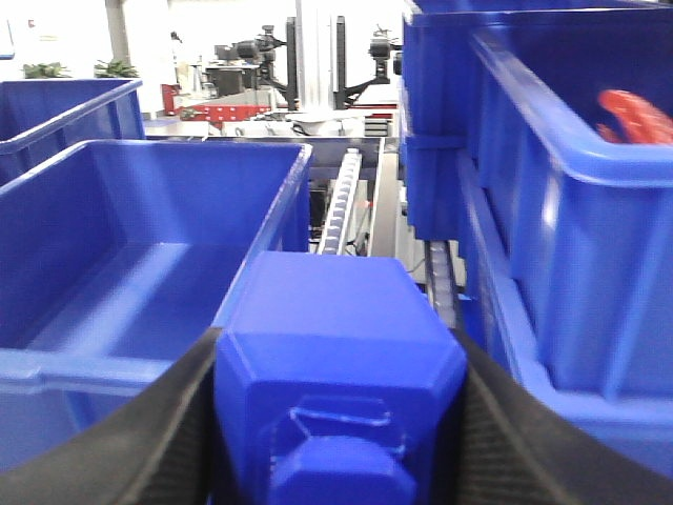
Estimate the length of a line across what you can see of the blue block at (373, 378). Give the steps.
Real span ~ 4.3 cm
Edge pixels: (216, 378), (462, 378)
Span in pixels = 462 - 216 = 246 px
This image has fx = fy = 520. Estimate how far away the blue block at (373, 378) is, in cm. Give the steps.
Depth = focal length * real span / span in pixels = 520 * 4.3 / 246 = 9.1 cm
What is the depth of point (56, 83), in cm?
114.0
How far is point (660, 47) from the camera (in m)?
0.55
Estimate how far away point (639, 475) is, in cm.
6.4
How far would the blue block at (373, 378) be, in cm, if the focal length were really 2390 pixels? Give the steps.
Depth = focal length * real span / span in pixels = 2390 * 4.3 / 246 = 41.8 cm
